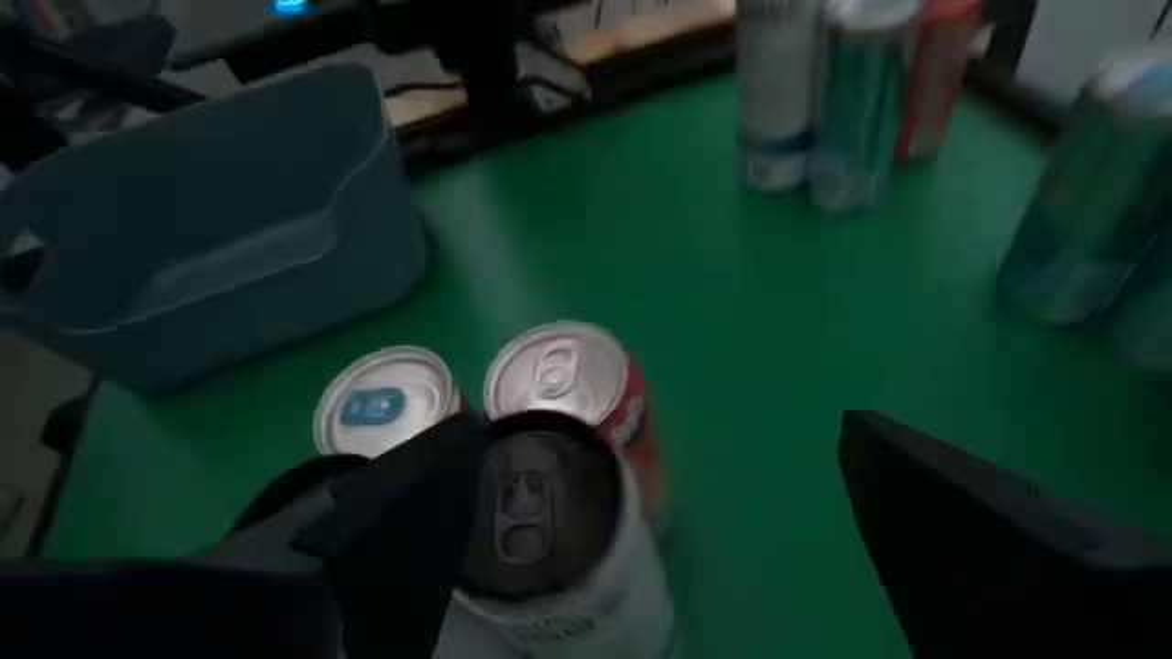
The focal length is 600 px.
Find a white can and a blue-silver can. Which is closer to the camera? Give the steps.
White can: at (788, 119), depth ≈ 39.9 cm
Blue-silver can: at (1092, 220), depth ≈ 27.9 cm
Comparison: 27.9 < 39.9
Closer: blue-silver can
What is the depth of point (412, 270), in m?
0.440
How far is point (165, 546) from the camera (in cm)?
35.5
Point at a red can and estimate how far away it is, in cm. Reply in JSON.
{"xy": [934, 85], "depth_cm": 39.4}
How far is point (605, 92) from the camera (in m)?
0.572
